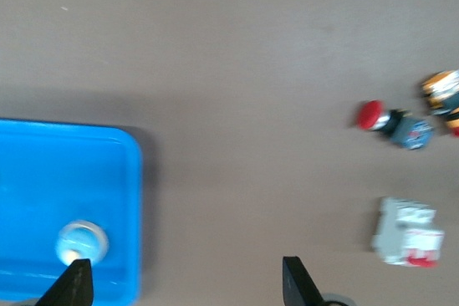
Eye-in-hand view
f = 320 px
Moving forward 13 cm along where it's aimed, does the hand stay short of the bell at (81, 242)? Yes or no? yes
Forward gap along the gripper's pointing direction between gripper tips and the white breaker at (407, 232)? 203 mm
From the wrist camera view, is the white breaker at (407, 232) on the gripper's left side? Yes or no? no
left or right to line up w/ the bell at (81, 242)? left
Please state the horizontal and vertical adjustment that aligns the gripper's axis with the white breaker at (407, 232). 246 mm to the right; 66 mm down
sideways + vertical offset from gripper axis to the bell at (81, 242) 156 mm to the left; 100 mm down
